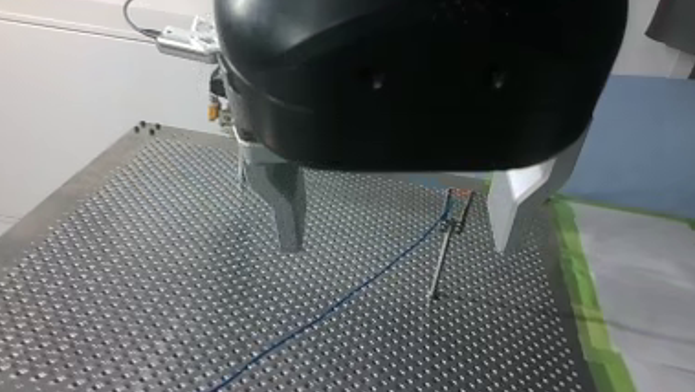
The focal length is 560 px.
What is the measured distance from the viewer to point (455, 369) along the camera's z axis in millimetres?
646

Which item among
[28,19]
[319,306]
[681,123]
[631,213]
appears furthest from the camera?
[28,19]

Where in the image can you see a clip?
[453, 211]

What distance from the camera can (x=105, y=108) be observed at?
164.8cm

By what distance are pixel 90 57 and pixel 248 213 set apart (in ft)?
3.205

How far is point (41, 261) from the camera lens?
0.722 metres

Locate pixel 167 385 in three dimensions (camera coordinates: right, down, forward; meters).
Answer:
(-0.187, 0.197, 0.576)

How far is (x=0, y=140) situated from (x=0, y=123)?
0.057 meters

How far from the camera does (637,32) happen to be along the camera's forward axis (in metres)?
1.535

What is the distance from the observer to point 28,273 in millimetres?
698

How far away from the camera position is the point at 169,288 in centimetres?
70.6

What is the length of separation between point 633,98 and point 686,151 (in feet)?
0.664

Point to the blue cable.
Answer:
(327, 312)

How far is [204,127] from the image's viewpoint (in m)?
1.634

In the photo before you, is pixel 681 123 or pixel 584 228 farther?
pixel 681 123

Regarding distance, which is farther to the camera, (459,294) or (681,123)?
(681,123)

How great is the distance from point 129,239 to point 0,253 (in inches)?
6.06

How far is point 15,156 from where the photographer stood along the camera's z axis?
177.3 centimetres

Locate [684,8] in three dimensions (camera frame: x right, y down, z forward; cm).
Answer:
(85.9, -47.8, 142.9)
